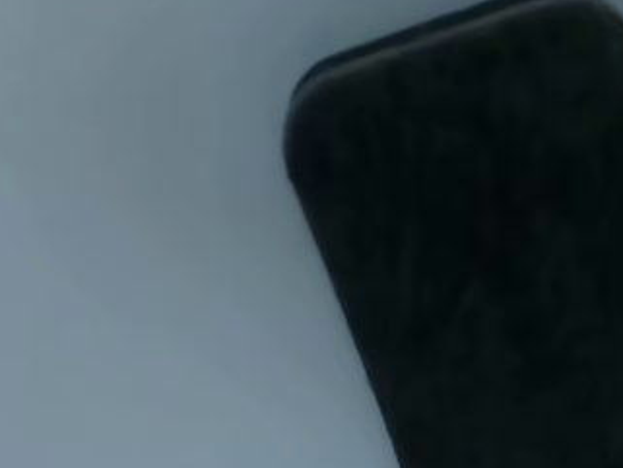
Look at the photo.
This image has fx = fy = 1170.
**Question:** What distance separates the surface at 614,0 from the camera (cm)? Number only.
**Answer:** 17.8

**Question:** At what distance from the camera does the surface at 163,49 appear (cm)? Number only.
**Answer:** 18.0

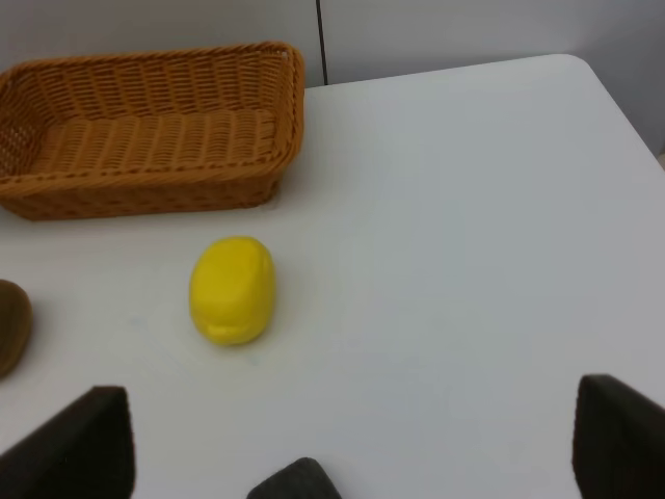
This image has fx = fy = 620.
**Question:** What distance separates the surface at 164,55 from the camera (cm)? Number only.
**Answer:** 61.5

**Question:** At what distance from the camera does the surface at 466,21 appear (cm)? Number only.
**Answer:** 65.5

